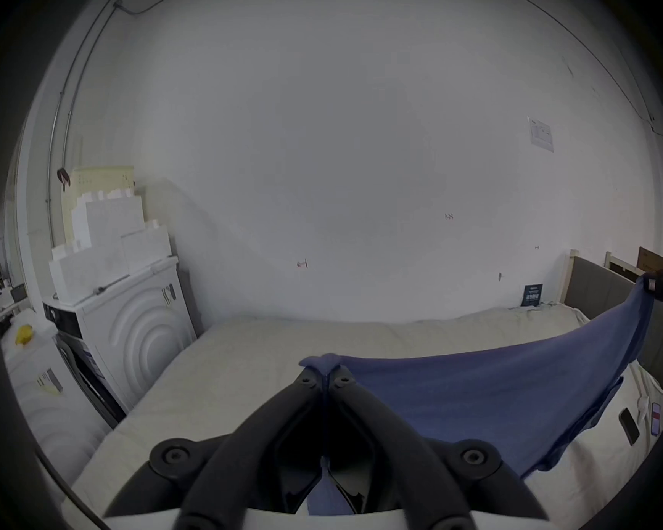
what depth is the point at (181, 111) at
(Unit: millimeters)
about 745 millimeters
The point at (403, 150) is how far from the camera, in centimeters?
about 78 centimeters
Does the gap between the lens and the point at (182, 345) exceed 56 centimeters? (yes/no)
yes
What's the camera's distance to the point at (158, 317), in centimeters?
about 70 centimeters
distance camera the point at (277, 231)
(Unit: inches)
about 36 inches
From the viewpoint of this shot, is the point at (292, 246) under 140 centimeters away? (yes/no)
yes
